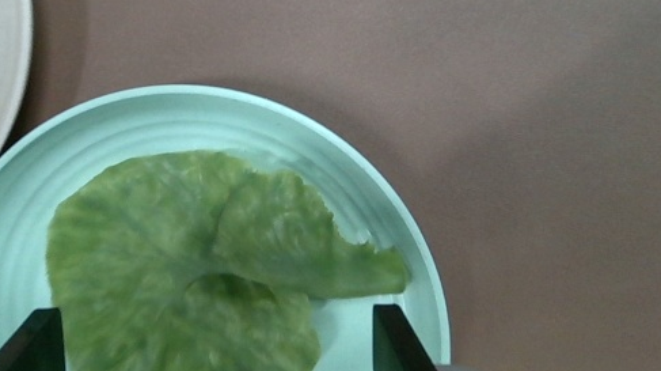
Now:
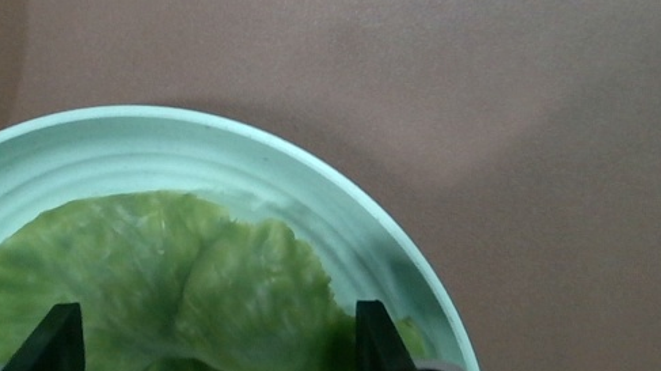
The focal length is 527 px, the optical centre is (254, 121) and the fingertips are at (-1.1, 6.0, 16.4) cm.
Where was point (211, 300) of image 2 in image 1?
[239, 230]
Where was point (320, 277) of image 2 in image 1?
[325, 213]
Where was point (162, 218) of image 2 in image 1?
[199, 171]
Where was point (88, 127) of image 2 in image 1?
[140, 101]
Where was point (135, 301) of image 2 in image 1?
[180, 233]
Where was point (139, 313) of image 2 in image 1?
[183, 242]
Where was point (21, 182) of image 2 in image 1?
[89, 144]
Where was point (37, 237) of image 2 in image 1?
[104, 186]
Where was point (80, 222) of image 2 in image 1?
[136, 174]
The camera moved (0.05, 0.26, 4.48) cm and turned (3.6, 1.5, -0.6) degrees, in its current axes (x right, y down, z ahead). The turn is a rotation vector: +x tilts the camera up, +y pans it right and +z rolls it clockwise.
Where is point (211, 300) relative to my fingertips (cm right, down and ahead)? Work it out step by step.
Match in image 1: (239, 230)
Lens distortion: small
Without the rotation = (239, 230) rotated by (-3.6, -1.5, 0.6) degrees = (224, 265)
Shift in y = 265 - 300 = -35 px
Pixels from centre = 265 - 121 = 144 px
Depth = (focal length * move down - pixels from centre * move ahead) / shift = (527 * 0.26 - 144 * 4.48) / (-35) = (137.02 - 645.12) / (-35) = -508.1 / (-35) = 14.5 cm
Right of the camera = (x - centre x) * depth / focal length = (211 - 254) * 14.5 / 527 = -1.2 cm
Down from the camera = (y - centre y) * depth / focal length = (300 - 121) * 14.5 / 527 = 4.9 cm
From the fingertips = (right, down, depth) - fingertips = (-1.2, 4.9, 14.5) - (-1.1, 6.0, 16.4) = (-0.1, -1.1, -1.9) cm
Is that point where the fingertips would close? maybe
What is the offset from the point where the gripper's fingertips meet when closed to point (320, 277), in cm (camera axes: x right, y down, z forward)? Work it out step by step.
Match in image 1: (325, 213)
Lens distortion: small
Without the rotation = (325, 213) rotated by (-3.6, -1.5, 0.6) degrees = (311, 248)
Shift in y = 248 - 277 = -29 px
Pixels from centre = 248 - 121 = 127 px
Depth = (focal length * move down - pixels from centre * move ahead) / shift = (527 * 0.26 - 127 * 4.48) / (-29) = (137.02 - 568.96) / (-29) = -431.94 / (-29) = 14.9 cm
Right of the camera = (x - centre x) * depth / focal length = (320 - 254) * 14.9 / 527 = 1.9 cm
Down from the camera = (y - centre y) * depth / focal length = (277 - 121) * 14.9 / 527 = 4.4 cm
From the fingertips = (right, down, depth) - fingertips = (1.9, 4.4, 14.9) - (-1.1, 6.0, 16.4) = (3.0, -1.6, -1.5) cm
Is that point where the fingertips would close? maybe
